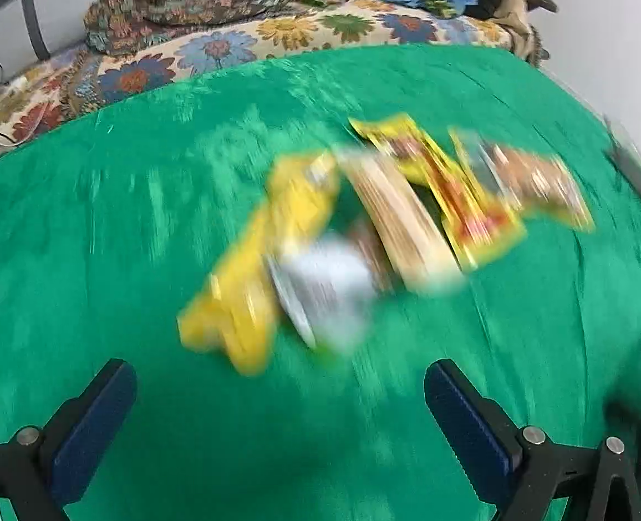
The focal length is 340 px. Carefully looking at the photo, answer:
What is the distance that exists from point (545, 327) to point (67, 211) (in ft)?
1.311

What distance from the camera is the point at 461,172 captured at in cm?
27.1

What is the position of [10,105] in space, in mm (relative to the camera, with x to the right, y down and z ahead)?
(-717, -379, 492)

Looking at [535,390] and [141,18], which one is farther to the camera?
[141,18]

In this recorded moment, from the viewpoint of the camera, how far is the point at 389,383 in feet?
0.606

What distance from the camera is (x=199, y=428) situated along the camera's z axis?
0.535 feet

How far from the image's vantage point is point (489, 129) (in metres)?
0.329

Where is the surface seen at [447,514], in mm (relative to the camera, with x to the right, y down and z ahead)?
(77, 140, 143)

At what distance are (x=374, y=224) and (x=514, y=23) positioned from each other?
1157mm

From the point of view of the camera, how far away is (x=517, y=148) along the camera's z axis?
12.44 inches

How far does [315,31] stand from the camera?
0.625 m

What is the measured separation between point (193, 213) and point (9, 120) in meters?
0.664

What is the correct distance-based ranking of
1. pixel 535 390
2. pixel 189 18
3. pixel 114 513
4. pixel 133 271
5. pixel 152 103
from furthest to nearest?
pixel 189 18 → pixel 152 103 → pixel 133 271 → pixel 535 390 → pixel 114 513

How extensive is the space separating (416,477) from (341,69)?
419 millimetres

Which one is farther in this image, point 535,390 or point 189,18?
point 189,18

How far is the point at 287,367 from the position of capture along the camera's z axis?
186mm

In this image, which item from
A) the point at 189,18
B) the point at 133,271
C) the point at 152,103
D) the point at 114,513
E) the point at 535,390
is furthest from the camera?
the point at 189,18

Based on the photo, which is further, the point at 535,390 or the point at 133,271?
the point at 133,271

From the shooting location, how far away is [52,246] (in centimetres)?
21.8

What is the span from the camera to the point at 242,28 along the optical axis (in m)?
0.629

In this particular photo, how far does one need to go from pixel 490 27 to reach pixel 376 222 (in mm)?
1077

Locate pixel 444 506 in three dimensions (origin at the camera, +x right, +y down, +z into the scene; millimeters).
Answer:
(74, 136, 145)

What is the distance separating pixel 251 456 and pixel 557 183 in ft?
1.069
